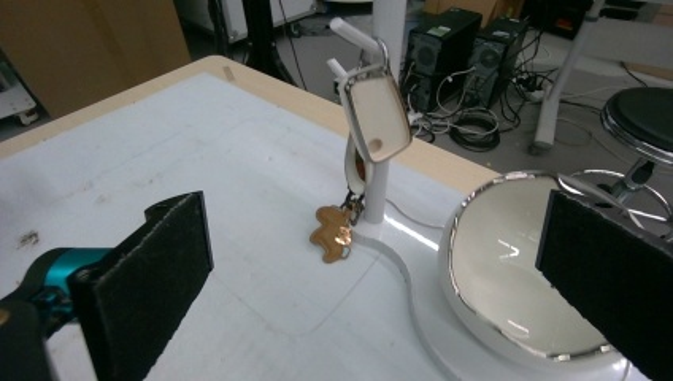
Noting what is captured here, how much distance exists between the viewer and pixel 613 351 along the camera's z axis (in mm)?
188

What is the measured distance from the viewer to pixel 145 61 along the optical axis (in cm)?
174.5

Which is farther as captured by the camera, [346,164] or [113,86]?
[113,86]

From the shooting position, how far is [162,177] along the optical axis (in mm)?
417

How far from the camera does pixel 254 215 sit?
37.1 centimetres

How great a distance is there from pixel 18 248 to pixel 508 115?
1.75 metres

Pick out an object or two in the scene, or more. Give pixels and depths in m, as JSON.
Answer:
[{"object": "white stand", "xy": [376, 191], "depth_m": 0.316}]

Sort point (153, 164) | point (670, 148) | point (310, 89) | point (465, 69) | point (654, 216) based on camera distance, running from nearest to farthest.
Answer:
1. point (153, 164)
2. point (670, 148)
3. point (654, 216)
4. point (465, 69)
5. point (310, 89)

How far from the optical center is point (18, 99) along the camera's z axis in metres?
1.63

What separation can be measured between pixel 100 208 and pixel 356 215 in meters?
0.28

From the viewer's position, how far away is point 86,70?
158.9 cm

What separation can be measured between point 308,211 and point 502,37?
1.48 metres

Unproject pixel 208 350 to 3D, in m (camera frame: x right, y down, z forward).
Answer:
(-0.101, 0.126, 0.271)

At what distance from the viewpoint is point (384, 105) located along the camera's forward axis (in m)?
0.23

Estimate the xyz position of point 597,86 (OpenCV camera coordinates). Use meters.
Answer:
(1.379, -0.546, 1.805)

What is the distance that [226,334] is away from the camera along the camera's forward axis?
0.28m

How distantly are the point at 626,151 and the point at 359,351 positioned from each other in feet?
5.51

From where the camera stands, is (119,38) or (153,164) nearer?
(153,164)
